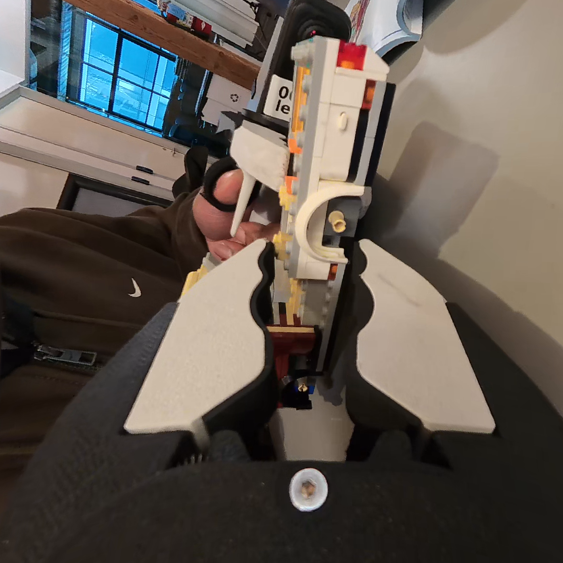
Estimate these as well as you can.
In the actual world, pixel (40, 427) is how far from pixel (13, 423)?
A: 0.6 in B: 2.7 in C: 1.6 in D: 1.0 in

A

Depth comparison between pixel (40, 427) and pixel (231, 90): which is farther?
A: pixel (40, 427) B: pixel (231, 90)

B

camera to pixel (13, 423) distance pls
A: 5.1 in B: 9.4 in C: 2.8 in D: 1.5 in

B

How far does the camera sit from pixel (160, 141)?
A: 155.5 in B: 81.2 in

A

